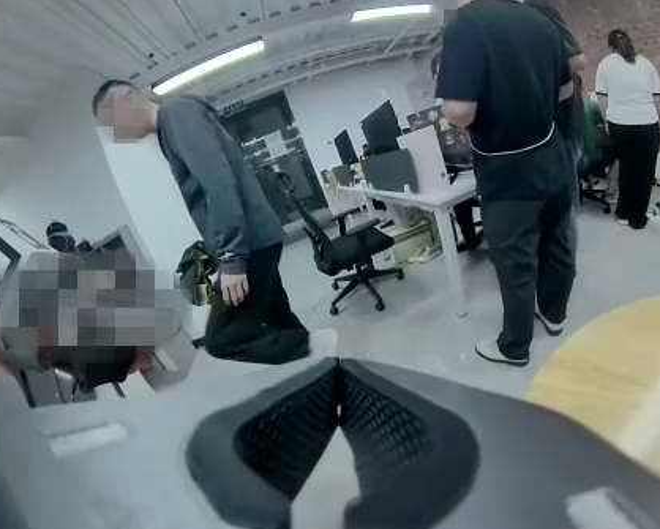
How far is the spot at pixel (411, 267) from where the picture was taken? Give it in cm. Approximately 203 cm
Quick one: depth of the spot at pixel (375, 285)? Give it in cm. Approximately 202 cm
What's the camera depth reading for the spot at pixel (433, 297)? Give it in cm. Approximately 157 cm
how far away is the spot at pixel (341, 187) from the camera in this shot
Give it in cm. Approximately 272 cm
